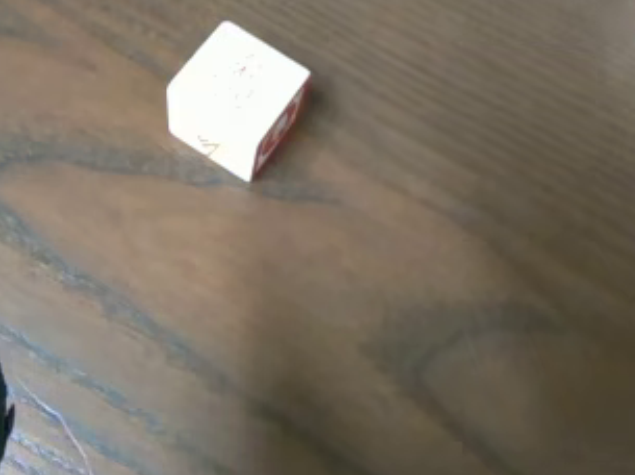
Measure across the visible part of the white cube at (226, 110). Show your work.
Actual size ~ 3.8 cm
Opposite edges: (200, 150), (269, 46)
Size in the image = sqrt((269 - 200)**2 + (150 - 46)**2) = 125 px
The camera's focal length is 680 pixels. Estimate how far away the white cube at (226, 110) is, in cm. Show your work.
Distance from the camera = focal length * actual size / size in the image = 680 * 3.8 / 125 = 20.7 cm
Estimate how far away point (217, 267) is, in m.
0.20
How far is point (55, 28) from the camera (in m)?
0.22
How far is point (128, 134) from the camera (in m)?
0.21
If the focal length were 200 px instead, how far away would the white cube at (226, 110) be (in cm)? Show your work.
Distance from the camera = focal length * actual size / size in the image = 200 * 3.8 / 125 = 6.1 cm
